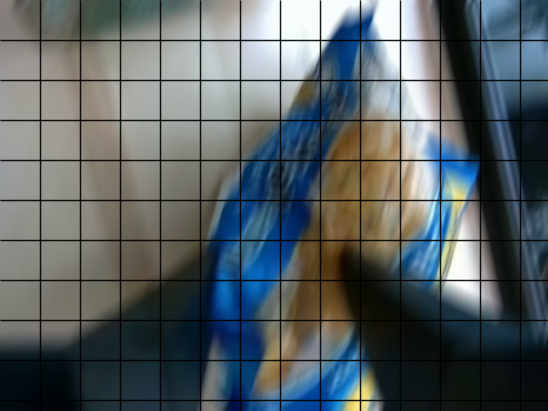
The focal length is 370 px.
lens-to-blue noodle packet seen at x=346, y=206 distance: 0.100 meters
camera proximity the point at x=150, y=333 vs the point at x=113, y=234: the point at x=150, y=333
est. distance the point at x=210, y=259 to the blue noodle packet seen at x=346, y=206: 0.038 meters
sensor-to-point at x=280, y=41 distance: 0.166 meters
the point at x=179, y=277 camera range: 0.082 meters
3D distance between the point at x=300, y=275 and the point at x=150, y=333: 0.046 meters
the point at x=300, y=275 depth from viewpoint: 0.096 meters
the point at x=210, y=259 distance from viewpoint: 0.094 meters
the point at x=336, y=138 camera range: 0.105 meters
